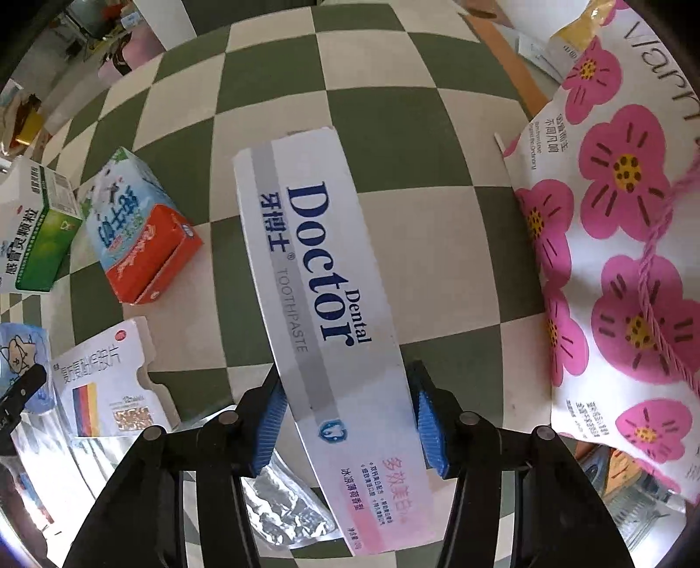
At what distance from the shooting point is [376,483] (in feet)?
0.32

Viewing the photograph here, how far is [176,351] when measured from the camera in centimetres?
12.7

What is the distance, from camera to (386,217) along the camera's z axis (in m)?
0.13

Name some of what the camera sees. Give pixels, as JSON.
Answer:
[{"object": "blue-and-orange carton", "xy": [141, 237]}, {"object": "flowered white-and-pink bag", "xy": [621, 244]}]

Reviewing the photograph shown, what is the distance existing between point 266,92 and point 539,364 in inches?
9.19

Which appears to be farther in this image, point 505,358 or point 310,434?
point 505,358

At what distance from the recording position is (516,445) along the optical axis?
0.06 meters

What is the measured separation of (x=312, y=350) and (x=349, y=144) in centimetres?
10.5

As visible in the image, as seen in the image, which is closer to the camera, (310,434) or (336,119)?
(310,434)

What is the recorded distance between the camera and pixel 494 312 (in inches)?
4.98

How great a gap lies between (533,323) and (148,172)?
24.9 centimetres

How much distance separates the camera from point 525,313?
0.421 ft

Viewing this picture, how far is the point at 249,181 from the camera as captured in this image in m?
0.10

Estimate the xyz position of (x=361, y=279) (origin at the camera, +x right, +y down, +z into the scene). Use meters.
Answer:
(0.004, -0.007, 0.100)

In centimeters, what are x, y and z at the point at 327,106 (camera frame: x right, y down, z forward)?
(-1.3, -10.8, 12.5)

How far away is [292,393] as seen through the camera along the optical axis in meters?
0.10

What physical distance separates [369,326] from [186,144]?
0.15 m
